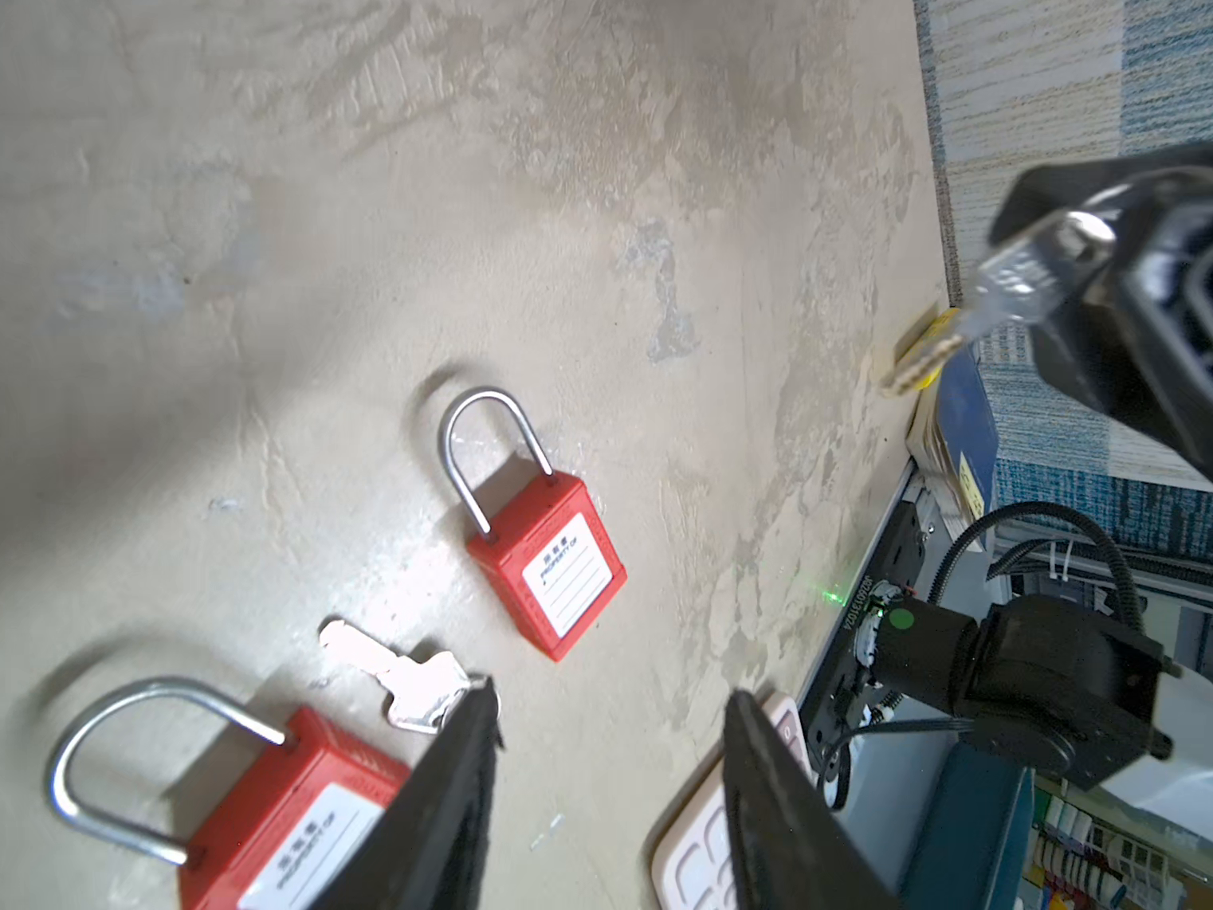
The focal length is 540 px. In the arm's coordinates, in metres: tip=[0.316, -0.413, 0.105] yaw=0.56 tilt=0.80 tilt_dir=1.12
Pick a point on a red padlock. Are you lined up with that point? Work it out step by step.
Red padlock: at (274, 807)
Going straight down, the gripper lands at: (408, 579)
Offset right in the picture: about -0.039 m
Offset up in the picture: about -0.037 m
Picture right, in the arm's axes = (cos(yaw), sin(yaw)) = (cos(0.56), sin(0.56)) = (0.847, 0.531)
Picture up, in the arm's axes = (-sin(yaw), cos(yaw)) = (-0.531, 0.847)
Move = offset right * picture right + offset up * picture up = -0.039 * (0.847, 0.531) + (-0.037) * (-0.531, 0.847) = (-0.013, -0.052) m
New position = tip + move = (0.316, -0.413) + (-0.013, -0.052) = (0.303, -0.465) m
Distance to move = sqrt((-0.013)^2 + (-0.052)^2) = 0.054 m
Lined up (within 0.02 m)? 0.054 >= 0.02, so no
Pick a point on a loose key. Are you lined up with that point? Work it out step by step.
Loose key: at (408, 681)
Going straight down, the gripper lands at: (408, 579)
Offset right in the picture: about -0.002 m
Offset up in the picture: about -0.029 m
Picture right, in the arm's axes = (cos(yaw), sin(yaw)) = (cos(0.56), sin(0.56)) = (0.847, 0.531)
Picture up, in the arm's axes = (-sin(yaw), cos(yaw)) = (-0.531, 0.847)
Move = offset right * picture right + offset up * picture up = -0.002 * (0.847, 0.531) + (-0.029) * (-0.531, 0.847) = (0.014, -0.026) m
New position = tip + move = (0.316, -0.413) + (0.014, -0.026) = (0.330, -0.439) m
Distance to move = sqrt(0.014^2 + (-0.026)^2) = 0.030 m
Lined up (within 0.02 m)? 0.030 >= 0.02, so no
